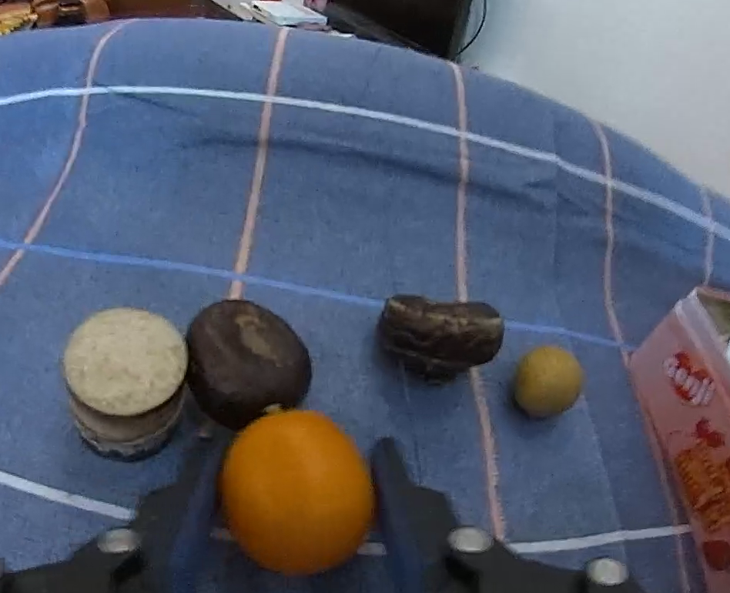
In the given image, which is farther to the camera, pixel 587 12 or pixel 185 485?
pixel 587 12

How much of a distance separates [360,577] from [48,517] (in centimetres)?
8.4

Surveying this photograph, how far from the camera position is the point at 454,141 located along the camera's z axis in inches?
8.23

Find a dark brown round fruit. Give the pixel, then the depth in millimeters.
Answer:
[247, 363], 119 millimeters

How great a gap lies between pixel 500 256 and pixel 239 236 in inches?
4.45

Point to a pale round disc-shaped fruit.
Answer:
(125, 380)

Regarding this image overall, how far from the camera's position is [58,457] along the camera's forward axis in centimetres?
10.3

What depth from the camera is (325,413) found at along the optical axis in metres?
0.140

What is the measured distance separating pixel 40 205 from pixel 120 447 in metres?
0.127

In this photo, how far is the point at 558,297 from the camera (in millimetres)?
208

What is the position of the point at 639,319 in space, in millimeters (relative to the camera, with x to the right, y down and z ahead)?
(148, 9, 221)

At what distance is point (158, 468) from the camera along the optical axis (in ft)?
0.369

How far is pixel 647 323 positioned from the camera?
22.2 centimetres

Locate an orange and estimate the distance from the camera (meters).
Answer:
(297,492), 0.089 meters

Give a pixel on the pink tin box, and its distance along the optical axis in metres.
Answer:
[694, 423], 0.154 metres

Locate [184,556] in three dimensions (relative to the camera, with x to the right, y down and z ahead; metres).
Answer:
(-0.030, 0.045, 0.069)

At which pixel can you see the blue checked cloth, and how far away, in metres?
(309, 176), 0.196 metres

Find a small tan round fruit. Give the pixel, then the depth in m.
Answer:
[549, 380], 0.151 m

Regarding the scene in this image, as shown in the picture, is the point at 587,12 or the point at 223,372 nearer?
the point at 223,372

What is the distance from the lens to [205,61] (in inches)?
7.57

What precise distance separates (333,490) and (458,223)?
0.144 meters

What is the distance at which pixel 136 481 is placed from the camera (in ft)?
0.352

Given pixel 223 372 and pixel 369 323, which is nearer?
pixel 223 372
